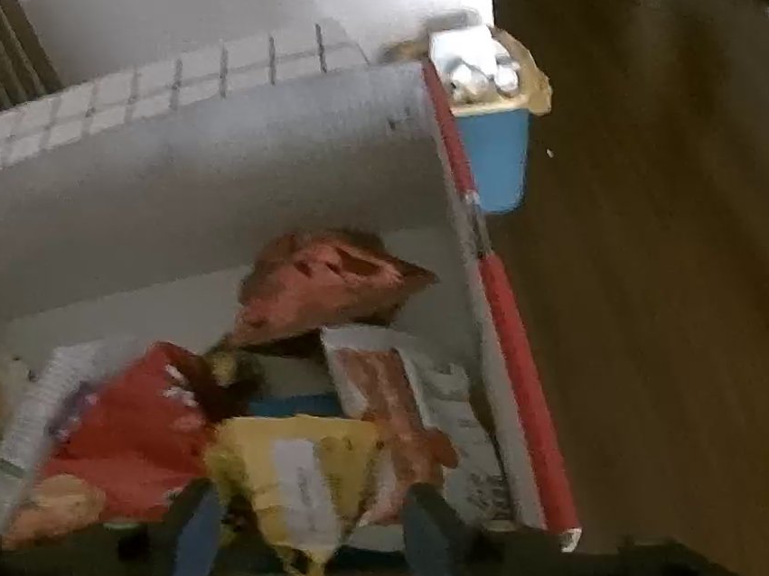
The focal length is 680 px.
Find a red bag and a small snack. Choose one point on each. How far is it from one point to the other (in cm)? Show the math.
Red bag: at (144, 432), depth ≈ 22.3 cm
Small snack: at (299, 469), depth ≈ 22.4 cm
Difference in the image plane ≈ 5.4 cm
Depth difference = 22.4 - 22.3 = 0.1 cm
Distance = √(difference in the image plane² + depth difference²) = √(5.4² + 0.1²) = 5.4 cm
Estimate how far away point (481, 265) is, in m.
0.212
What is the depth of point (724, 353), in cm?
105.0
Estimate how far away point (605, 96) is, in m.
1.465
